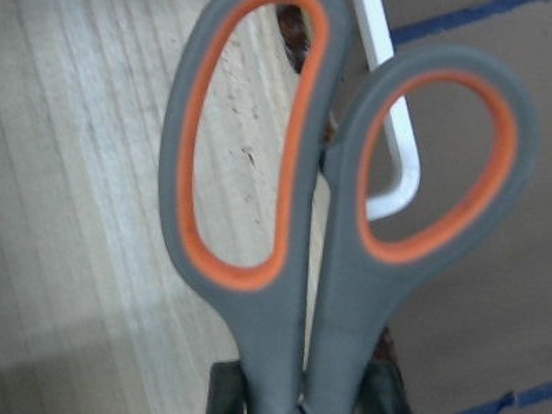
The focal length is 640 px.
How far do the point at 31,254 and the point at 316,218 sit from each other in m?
0.159

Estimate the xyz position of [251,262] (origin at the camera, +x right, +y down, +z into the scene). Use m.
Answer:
(-0.011, 0.025, 0.286)

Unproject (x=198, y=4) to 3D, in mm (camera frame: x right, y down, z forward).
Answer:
(-34, -87, 272)

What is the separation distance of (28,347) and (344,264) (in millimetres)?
188

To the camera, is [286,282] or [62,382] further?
[62,382]

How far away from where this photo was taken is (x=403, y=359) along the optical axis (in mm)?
419

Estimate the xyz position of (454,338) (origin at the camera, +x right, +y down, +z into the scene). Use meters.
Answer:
(0.114, 0.084, 0.420)

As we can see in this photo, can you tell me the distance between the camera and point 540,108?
40.8cm

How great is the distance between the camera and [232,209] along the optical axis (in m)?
0.282

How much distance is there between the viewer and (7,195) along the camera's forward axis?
269 mm

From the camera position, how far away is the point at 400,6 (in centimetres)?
39.5

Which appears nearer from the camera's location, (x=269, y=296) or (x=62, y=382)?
(x=269, y=296)

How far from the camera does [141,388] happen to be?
28.4cm

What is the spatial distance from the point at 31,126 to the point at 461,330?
0.958 feet

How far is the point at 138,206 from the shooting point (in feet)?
0.908

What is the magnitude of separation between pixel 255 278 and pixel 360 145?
37mm

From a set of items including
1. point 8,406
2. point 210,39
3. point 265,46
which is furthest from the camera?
point 8,406

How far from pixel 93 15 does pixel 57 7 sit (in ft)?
0.050

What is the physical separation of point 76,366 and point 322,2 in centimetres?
20.7

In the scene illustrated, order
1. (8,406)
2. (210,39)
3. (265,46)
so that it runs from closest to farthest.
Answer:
(210,39), (265,46), (8,406)

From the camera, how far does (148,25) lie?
27.0cm

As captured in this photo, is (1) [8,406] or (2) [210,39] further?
(1) [8,406]

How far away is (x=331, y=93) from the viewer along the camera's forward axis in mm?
139
